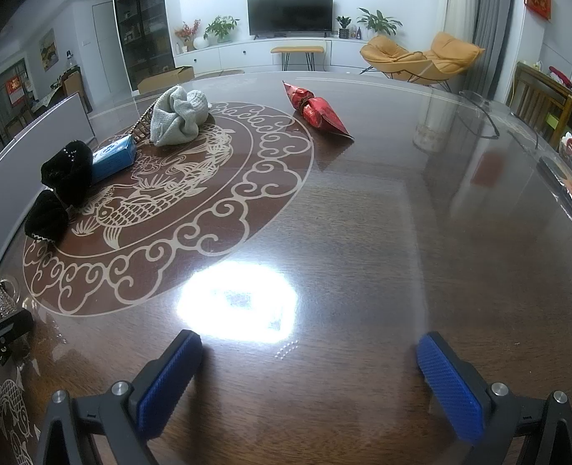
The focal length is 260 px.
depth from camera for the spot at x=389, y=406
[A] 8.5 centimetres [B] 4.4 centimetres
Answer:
[A] 8.5 centimetres
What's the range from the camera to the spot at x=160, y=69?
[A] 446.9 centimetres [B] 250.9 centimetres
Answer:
[B] 250.9 centimetres
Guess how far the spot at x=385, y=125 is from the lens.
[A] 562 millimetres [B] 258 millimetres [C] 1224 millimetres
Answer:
[B] 258 millimetres
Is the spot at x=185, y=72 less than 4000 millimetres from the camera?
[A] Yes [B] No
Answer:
[A] Yes
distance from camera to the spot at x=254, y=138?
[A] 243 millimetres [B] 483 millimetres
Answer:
[A] 243 millimetres
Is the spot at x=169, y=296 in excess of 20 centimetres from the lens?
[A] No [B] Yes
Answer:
[A] No
